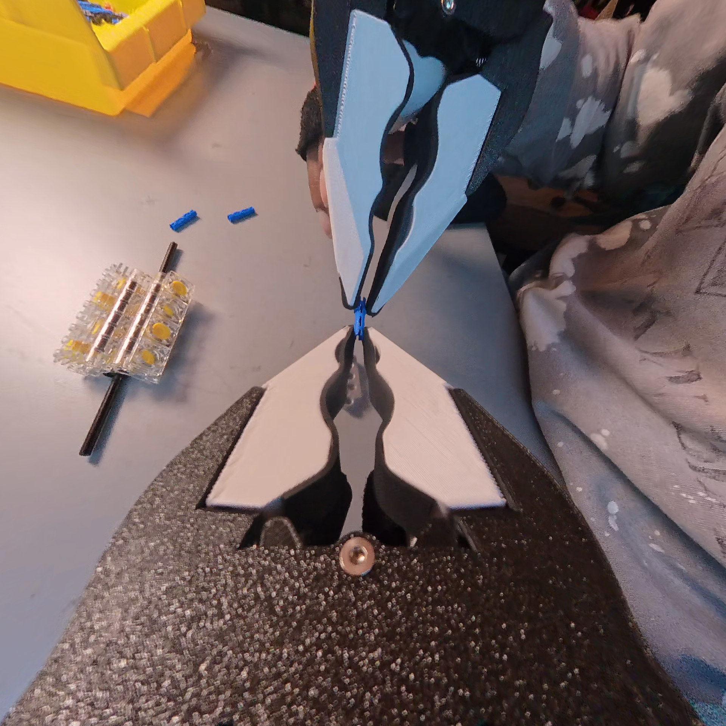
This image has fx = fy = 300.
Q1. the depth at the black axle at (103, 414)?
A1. Approximately 6.3 inches

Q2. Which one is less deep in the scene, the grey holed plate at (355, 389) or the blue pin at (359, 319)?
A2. The blue pin

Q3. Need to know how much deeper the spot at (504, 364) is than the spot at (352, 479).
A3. Approximately 2.8 inches

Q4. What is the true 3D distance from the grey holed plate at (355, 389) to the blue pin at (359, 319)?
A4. Approximately 3.0 inches

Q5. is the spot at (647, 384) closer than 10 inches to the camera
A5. Yes

